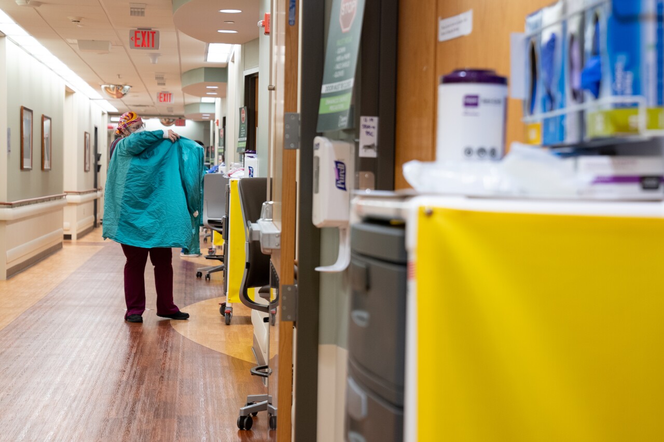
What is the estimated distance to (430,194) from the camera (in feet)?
3.02

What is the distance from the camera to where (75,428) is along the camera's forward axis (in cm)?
302

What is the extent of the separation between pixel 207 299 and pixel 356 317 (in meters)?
5.44

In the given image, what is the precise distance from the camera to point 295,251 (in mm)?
2285

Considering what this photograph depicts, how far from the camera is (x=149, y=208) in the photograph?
5.07 m

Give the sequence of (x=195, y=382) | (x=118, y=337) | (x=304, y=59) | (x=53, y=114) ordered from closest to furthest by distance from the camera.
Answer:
(x=304, y=59) → (x=195, y=382) → (x=118, y=337) → (x=53, y=114)

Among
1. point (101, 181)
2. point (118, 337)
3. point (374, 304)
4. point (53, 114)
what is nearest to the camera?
point (374, 304)

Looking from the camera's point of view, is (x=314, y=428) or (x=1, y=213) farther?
(x=1, y=213)

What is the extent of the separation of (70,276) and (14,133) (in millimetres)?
1901

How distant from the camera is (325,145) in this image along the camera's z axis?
186 centimetres

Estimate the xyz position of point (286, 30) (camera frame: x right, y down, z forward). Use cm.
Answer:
(-15, -62, 217)

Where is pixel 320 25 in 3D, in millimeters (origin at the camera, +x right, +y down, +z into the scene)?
(-35, -612, 2068)

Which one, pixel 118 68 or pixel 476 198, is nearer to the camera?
pixel 476 198

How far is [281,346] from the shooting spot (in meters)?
2.16

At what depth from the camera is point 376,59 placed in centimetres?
187

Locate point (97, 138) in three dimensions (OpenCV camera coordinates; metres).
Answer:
(-5.77, -2.03, 16.30)

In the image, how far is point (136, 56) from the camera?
10094 mm

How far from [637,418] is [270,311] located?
188 centimetres

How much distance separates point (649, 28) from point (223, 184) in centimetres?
668

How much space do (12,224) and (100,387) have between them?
4802mm

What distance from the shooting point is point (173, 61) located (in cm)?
1055

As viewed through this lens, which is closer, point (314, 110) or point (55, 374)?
point (314, 110)

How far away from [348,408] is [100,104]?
58.5ft
